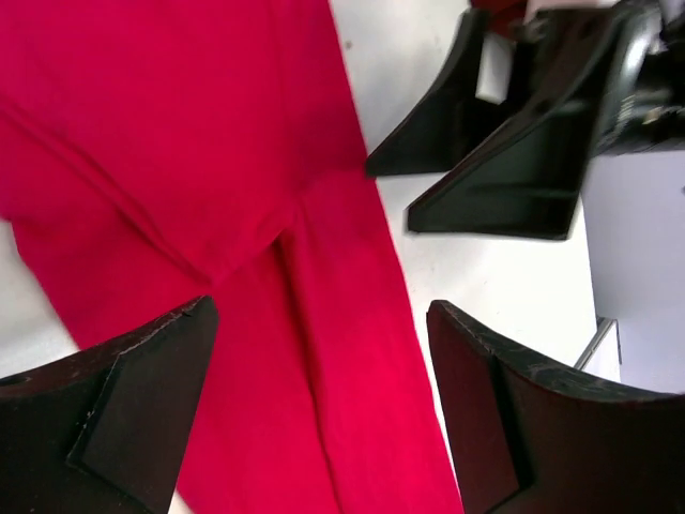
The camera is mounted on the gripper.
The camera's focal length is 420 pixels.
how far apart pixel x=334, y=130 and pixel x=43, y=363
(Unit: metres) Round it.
0.21 metres

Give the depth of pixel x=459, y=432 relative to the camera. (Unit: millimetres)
112 millimetres

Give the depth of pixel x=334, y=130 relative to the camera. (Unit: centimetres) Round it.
29 centimetres

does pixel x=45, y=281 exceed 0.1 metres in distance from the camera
Yes

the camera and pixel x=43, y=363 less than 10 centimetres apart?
No

